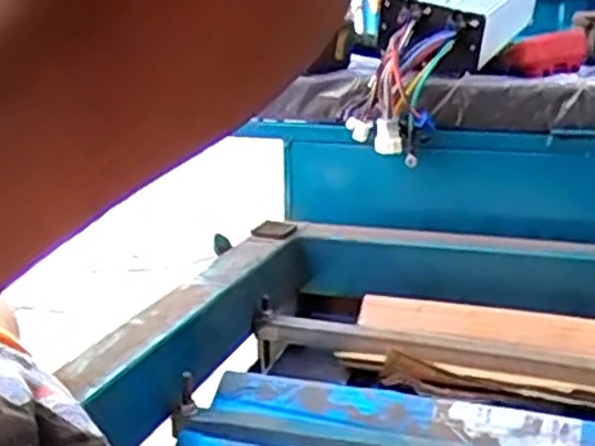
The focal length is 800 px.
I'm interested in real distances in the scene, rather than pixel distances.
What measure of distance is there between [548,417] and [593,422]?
32mm

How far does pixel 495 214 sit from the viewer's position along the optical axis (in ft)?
2.917

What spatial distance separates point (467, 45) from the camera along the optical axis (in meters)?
0.874

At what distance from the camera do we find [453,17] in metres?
0.865

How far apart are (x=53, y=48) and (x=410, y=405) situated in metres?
0.478

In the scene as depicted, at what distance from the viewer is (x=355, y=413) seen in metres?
0.622

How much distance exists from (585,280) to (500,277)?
8.9 centimetres

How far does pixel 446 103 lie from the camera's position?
2.872 feet

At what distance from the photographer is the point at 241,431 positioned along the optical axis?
1.997ft

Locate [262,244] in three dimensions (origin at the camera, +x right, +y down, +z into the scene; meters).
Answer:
(-0.037, 0.023, 0.851)

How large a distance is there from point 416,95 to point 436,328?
26.0 centimetres

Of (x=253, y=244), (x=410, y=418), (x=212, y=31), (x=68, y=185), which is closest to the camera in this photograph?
(x=68, y=185)

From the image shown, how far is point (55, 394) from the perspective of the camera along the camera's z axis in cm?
32.4

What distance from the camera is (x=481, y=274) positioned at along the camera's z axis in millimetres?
852

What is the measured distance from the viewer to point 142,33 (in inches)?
8.75

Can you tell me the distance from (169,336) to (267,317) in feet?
0.596

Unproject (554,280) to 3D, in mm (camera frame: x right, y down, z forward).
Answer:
(266, 59, 812)

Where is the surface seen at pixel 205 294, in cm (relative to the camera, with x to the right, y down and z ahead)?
(-8.2, 6.4, 71.8)

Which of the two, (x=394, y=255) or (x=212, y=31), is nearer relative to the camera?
(x=212, y=31)

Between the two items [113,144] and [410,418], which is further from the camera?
[410,418]

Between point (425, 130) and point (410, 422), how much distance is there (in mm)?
373

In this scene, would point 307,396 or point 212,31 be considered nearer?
point 212,31

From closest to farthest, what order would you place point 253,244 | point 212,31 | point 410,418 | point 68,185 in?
point 68,185 < point 212,31 < point 410,418 < point 253,244
